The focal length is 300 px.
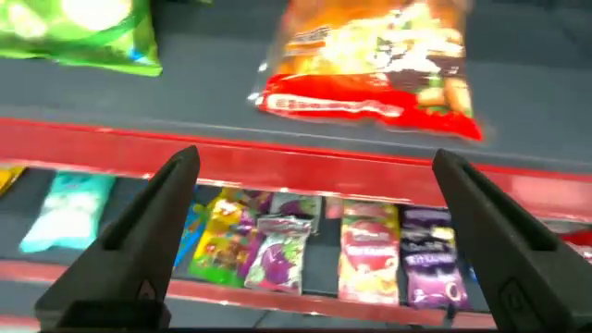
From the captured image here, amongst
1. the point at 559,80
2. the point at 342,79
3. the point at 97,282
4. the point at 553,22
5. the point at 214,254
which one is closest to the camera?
the point at 97,282

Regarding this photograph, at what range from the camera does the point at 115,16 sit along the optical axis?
25.0 centimetres

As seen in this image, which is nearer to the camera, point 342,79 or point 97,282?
point 97,282

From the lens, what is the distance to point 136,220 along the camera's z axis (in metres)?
0.089

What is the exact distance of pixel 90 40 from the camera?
25.3 cm

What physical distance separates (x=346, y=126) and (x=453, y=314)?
49.9 cm

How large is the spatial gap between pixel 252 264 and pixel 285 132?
391 millimetres

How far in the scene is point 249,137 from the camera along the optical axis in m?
0.232

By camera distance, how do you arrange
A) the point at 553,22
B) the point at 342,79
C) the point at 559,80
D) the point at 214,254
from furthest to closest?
1. the point at 214,254
2. the point at 553,22
3. the point at 559,80
4. the point at 342,79

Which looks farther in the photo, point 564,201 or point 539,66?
point 539,66

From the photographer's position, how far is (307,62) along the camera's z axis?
23.3 cm

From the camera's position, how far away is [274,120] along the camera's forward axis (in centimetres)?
24.0

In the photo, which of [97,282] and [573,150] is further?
[573,150]

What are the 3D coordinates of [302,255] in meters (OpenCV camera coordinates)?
(0.013, 0.150, 0.567)

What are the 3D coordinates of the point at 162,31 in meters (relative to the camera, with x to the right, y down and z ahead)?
(-0.136, -0.146, 0.309)

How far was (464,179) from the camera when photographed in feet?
0.355

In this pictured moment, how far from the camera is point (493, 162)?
22.8 centimetres

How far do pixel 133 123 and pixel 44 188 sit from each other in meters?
0.573

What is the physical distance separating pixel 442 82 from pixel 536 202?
11.4 centimetres

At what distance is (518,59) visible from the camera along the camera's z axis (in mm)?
319

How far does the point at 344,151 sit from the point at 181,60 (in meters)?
0.177

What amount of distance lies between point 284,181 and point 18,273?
635 mm

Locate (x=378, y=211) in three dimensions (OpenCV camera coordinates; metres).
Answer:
(0.168, 0.074, 0.619)
